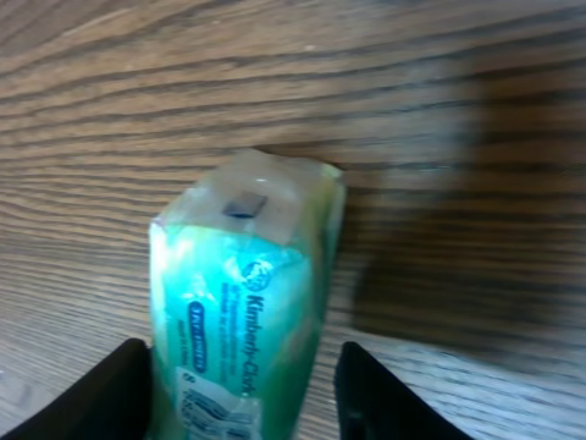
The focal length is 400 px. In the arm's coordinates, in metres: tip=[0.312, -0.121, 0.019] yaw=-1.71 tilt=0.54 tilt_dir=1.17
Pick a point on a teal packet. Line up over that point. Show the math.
Teal packet: at (244, 234)
Spot straight below the gripper: (238, 361)
Error right in the picture: about 0.011 m
Error up in the picture: about 0.039 m
Picture right, in the arm's axes = (cos(yaw), sin(yaw)) = (cos(-1.71), sin(-1.71)) = (-0.139, -0.990)
Picture up, in the arm's axes = (-sin(yaw), cos(yaw)) = (0.990, -0.139)
Move = error right * picture right + error up * picture up = 0.011 * (-0.139, -0.990) + 0.039 * (0.990, -0.139) = (0.037, -0.016) m
Goal = tip + move = (0.312, -0.121) + (0.037, -0.016) = (0.349, -0.137) m
Length of the move = sqrt(0.037^2 + (-0.016)^2) = 0.040 m
Lined up before the move (within 0.02 m)? 0.040 >= 0.02, so no
